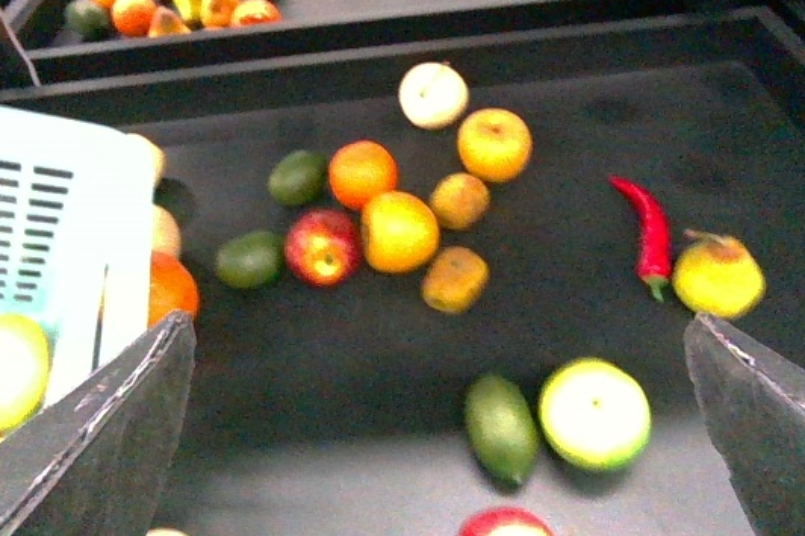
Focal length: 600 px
Along the approach vector, what's the offset from the TCP to the lemon near (0, 368)?
=> 0.227m
Is the lemon near (0, 368) left or right of the gripper, and by how much?
=> 0.280m to the left
In this camera frame, is the lemon near (0, 368) above or below where the gripper is pointing, i.e. should it move up or down?
=> down
